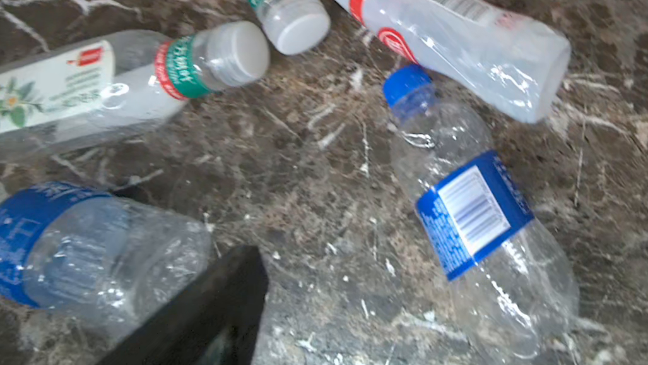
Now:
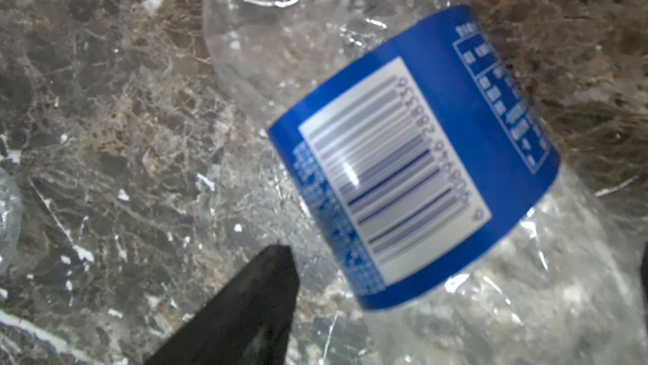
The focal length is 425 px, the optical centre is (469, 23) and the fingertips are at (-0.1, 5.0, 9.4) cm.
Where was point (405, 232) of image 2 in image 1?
[478, 231]
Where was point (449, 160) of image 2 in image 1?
[494, 203]
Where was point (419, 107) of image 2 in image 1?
[483, 184]
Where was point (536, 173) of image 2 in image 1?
[522, 216]
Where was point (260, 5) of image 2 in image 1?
[419, 146]
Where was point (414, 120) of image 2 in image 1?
[481, 188]
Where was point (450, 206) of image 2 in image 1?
[495, 221]
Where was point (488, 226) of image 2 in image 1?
[509, 229]
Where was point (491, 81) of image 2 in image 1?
[506, 180]
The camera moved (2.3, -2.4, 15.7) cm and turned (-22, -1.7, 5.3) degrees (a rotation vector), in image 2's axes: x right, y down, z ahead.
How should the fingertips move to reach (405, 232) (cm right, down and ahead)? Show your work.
Match in image 1: (478, 231)
Lens distortion: small, but non-square pixels can throw off triangulation
Depth ≈ 7.8 cm
Right of the camera ≈ -1.2 cm
Down from the camera ≈ 3.6 cm
From the fingertips = (right, down, depth) − fingertips = (-1.2, 3.6, 7.8) − (-0.1, 5.0, 9.4) = (-1.1, -1.4, -1.6) cm
Would the fingertips close on that exact spot? no
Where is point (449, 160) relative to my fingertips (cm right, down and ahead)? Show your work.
Match in image 1: (494, 203)
Lens distortion: small, but non-square pixels can throw off triangulation
Depth ≈ 7.8 cm
Right of the camera ≈ -0.4 cm
Down from the camera ≈ 2.3 cm
From the fingertips = (right, down, depth) − fingertips = (-0.4, 2.3, 7.8) − (-0.1, 5.0, 9.4) = (-0.3, -2.7, -1.6) cm
Would the fingertips close on that exact spot? no
